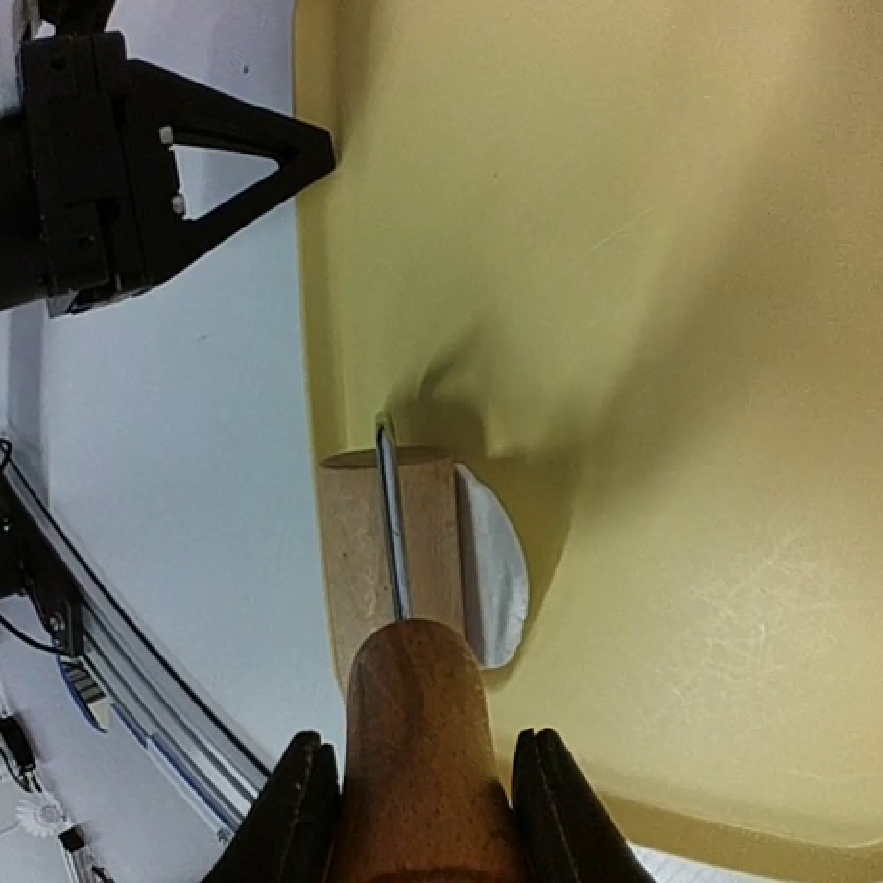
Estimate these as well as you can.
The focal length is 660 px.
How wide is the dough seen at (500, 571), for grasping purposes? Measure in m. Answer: 0.02
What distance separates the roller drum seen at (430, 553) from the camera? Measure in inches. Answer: 7
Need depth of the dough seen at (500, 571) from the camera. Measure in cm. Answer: 18
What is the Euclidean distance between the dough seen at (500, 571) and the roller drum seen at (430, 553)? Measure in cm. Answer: 2
